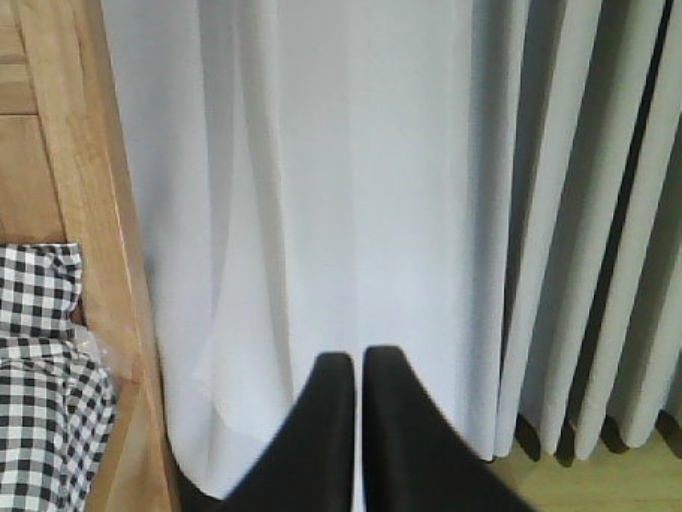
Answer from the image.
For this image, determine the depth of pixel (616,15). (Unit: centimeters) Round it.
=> About 92 centimeters.
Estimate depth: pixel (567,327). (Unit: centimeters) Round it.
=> About 118 centimeters.
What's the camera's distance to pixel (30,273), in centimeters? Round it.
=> About 81 centimeters.
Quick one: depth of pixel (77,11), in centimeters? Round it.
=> About 71 centimeters.
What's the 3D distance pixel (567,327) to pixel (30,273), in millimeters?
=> About 790 millimeters.
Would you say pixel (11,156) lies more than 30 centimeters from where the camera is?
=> Yes.
